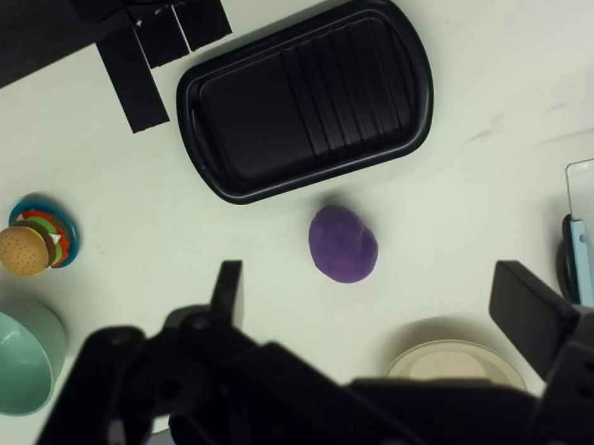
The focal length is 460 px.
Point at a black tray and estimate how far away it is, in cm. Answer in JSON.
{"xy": [304, 99], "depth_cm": 48.0}
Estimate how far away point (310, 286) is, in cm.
55.9
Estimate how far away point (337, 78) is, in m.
0.465
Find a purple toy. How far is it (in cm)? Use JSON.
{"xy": [344, 245], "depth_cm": 47.0}
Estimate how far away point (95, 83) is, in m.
0.534
